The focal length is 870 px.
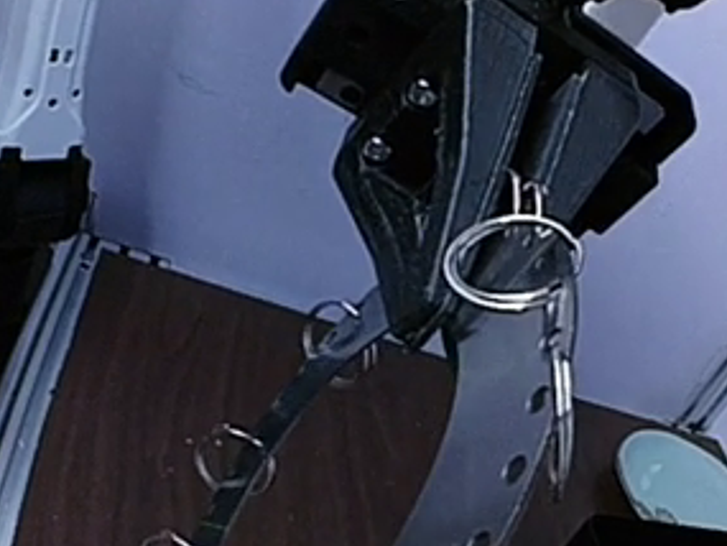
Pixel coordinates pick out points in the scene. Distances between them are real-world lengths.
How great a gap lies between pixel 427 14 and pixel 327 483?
0.47m

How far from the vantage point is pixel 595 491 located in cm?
74.3

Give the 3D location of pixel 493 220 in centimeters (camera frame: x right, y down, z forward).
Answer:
(2.4, -1.0, 16.2)

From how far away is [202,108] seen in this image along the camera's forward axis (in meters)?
0.75

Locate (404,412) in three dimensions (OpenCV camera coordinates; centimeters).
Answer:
(3.4, 11.8, 73.1)

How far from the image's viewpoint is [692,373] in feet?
3.13

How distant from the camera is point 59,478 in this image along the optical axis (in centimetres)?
51.6

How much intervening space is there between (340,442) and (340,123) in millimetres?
285

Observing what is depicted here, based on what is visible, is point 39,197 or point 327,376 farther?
point 39,197

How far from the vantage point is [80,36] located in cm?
49.2

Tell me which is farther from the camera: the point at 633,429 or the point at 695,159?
the point at 633,429

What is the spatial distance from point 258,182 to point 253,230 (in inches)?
1.94

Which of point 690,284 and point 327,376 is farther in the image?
point 690,284

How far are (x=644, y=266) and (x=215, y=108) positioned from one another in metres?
0.46

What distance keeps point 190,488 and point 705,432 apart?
0.66 metres

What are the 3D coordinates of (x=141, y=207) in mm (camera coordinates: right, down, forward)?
(-208, -61, 793)

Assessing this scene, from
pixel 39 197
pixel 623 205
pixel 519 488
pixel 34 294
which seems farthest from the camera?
pixel 34 294

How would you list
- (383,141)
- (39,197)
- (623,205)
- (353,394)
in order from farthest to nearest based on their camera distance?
(353,394) > (39,197) > (623,205) > (383,141)

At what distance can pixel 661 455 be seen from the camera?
31.78 inches

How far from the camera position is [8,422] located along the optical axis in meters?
0.53

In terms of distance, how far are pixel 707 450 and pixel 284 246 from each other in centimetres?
51.8

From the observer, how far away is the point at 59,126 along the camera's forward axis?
0.51 metres

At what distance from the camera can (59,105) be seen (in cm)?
50.4
